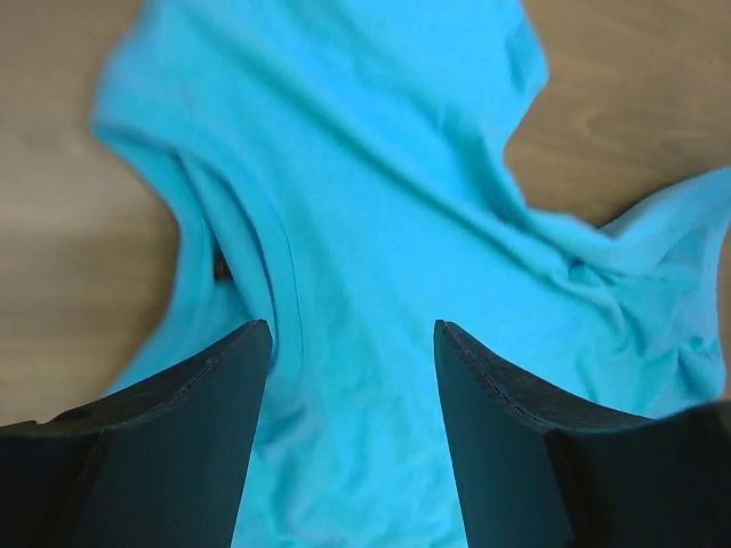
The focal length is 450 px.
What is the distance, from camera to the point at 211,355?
109mm

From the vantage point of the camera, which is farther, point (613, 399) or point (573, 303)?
point (613, 399)

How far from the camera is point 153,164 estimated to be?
0.21 meters

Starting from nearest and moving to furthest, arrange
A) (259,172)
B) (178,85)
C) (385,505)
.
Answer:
1. (178,85)
2. (259,172)
3. (385,505)

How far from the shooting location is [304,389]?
244mm

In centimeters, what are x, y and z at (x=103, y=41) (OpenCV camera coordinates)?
(-12.3, -11.1, 20.5)

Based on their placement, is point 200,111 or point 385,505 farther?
point 385,505

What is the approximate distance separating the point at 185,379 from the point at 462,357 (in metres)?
0.06

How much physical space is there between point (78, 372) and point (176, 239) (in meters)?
0.08

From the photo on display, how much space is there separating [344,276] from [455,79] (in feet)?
0.50

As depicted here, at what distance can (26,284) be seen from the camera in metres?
0.20

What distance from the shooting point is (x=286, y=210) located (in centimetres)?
24.9

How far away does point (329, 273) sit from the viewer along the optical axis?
265 mm

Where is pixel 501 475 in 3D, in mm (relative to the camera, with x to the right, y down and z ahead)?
(23, 33, 76)

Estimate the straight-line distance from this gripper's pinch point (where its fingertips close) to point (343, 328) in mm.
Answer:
124

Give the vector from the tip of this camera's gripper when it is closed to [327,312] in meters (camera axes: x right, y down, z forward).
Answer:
(-0.019, 0.003, 0.118)

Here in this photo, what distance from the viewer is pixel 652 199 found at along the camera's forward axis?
1.334 ft

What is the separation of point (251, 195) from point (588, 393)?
0.33m

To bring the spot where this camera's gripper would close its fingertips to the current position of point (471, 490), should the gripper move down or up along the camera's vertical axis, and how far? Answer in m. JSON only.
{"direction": "down", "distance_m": 0.030}

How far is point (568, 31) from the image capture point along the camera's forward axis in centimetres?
35.0

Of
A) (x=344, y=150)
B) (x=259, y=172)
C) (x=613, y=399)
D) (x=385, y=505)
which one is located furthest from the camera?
(x=613, y=399)

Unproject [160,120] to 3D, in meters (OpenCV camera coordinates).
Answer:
(-0.098, -0.076, 0.209)

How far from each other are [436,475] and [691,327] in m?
0.34

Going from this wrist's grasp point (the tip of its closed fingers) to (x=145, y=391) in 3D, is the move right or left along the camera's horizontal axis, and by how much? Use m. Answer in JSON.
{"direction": "left", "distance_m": 0.038}

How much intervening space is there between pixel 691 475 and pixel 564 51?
0.39 metres

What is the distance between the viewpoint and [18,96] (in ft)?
0.63
